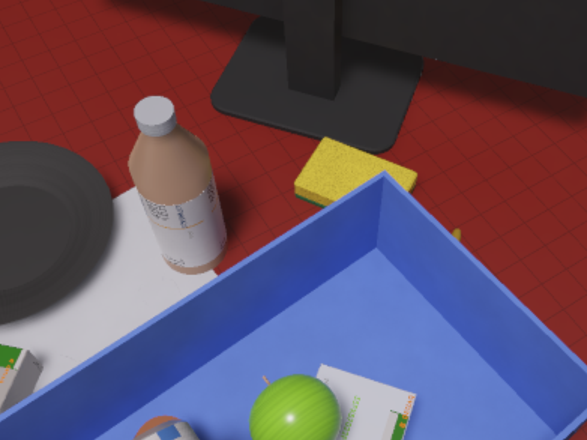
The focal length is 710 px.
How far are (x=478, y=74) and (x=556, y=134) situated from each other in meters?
0.123

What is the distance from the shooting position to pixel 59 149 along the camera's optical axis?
774mm

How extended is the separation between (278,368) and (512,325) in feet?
0.703

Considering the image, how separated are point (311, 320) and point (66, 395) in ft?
0.752

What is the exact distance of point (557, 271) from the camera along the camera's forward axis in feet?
2.266

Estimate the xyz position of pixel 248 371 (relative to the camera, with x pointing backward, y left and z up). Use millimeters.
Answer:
(-641, 41, -138)

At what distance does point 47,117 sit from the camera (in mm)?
829

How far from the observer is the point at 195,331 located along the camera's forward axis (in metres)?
0.593

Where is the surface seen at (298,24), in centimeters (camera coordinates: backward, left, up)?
(-74.5, -0.5, 20.0)

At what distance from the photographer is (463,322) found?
0.632 metres

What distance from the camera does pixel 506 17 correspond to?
0.673 meters

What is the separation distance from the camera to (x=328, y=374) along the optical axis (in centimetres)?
60.6

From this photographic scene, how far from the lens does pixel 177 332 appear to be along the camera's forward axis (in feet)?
1.888

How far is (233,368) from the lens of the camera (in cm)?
64.3

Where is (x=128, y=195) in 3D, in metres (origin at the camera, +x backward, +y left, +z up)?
(-0.761, 0.172, 0.024)
